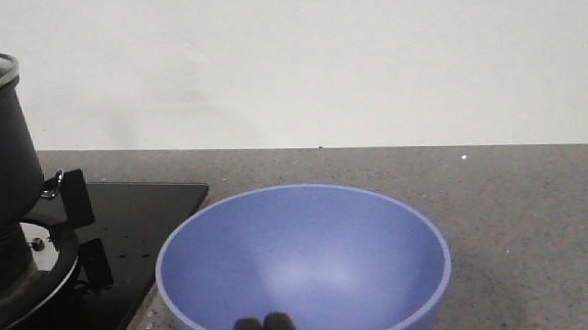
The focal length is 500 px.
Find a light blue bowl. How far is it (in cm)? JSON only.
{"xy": [346, 258], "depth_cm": 32.0}
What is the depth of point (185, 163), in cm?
54.7
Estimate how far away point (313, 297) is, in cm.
31.9
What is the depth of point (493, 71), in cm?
50.9
